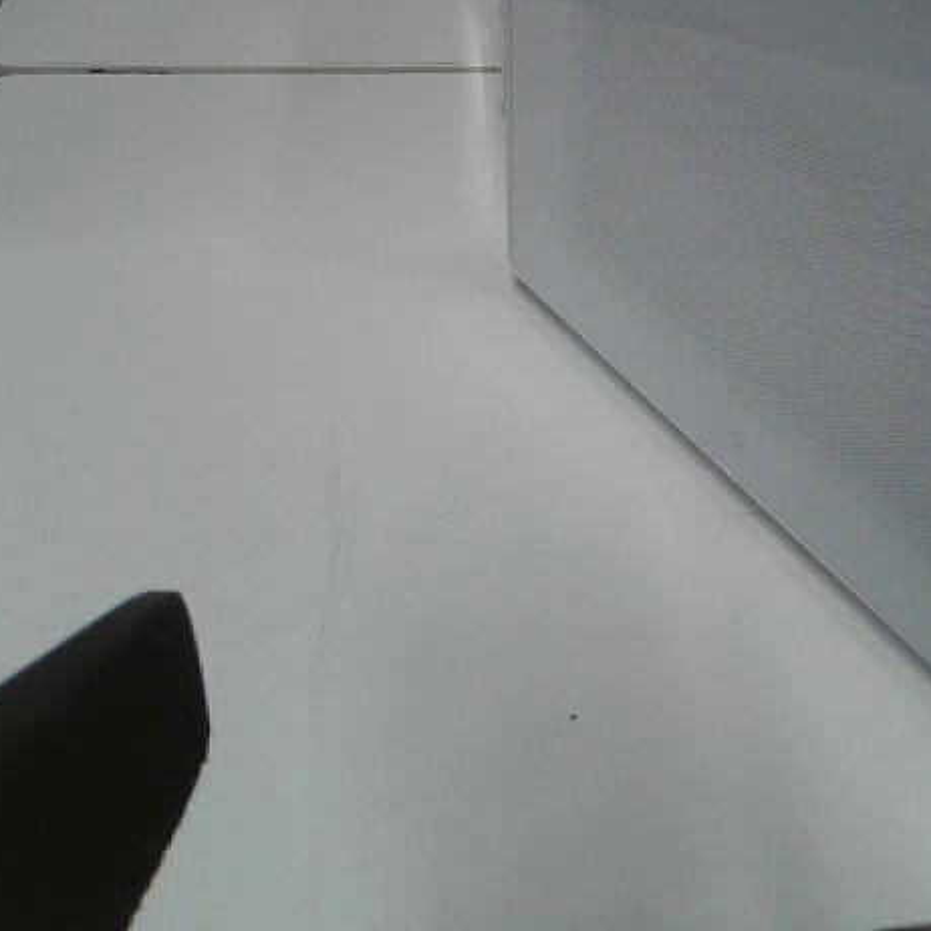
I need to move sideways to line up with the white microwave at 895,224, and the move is 98 mm right.
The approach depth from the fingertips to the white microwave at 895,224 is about 211 mm.
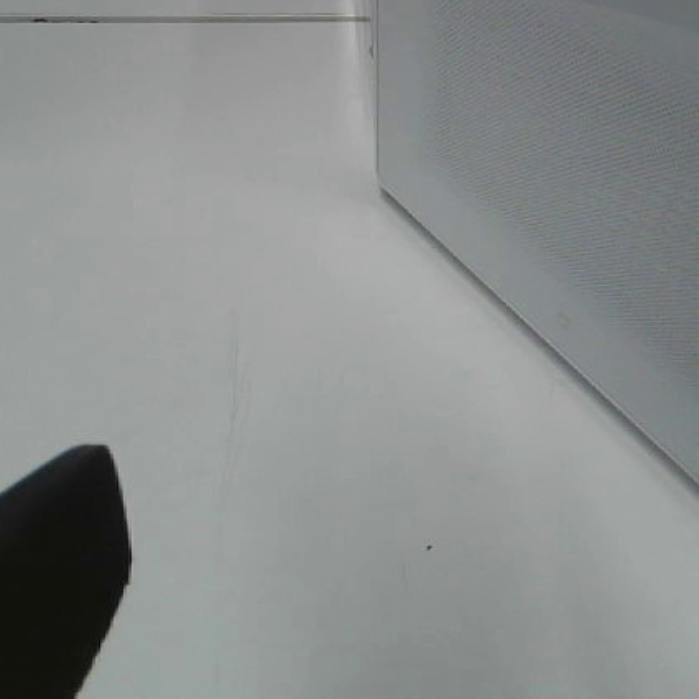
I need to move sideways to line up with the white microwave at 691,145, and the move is 98 mm right.
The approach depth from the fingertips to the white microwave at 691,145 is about 211 mm.
